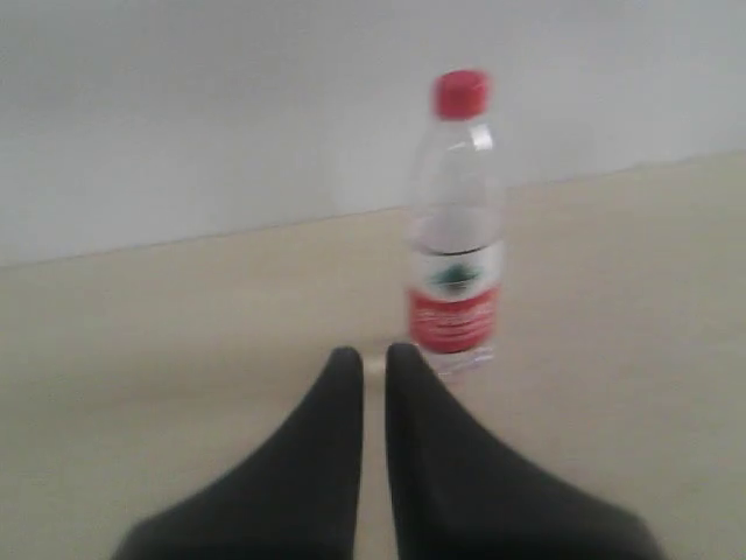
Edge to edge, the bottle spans 62 mm.
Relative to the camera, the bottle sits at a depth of 369 mm.
